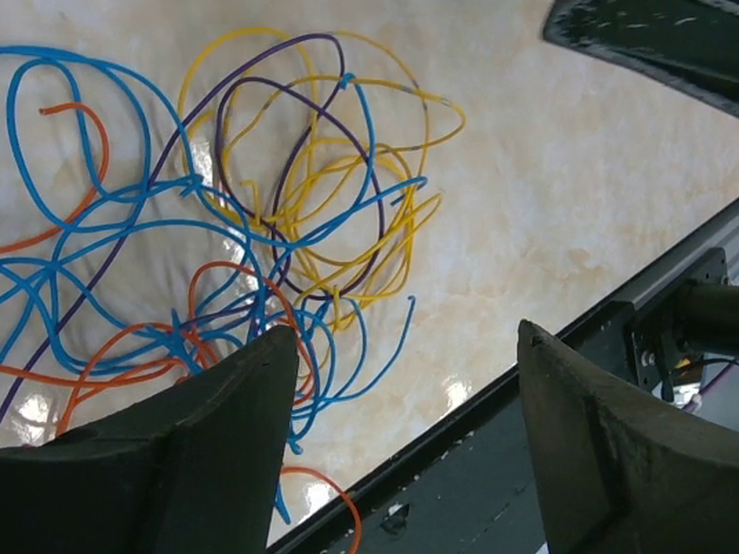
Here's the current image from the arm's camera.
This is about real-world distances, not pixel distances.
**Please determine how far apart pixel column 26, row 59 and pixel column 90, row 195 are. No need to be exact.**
approx 5 centimetres

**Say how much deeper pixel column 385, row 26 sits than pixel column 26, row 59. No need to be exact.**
Around 8 centimetres, I think.

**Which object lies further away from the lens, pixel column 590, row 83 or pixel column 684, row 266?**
That's pixel column 684, row 266.

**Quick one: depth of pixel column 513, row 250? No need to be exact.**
34 centimetres from the camera.

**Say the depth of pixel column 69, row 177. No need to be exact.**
Maybe 19 centimetres.

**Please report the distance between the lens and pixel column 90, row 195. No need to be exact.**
The depth is 19 centimetres.

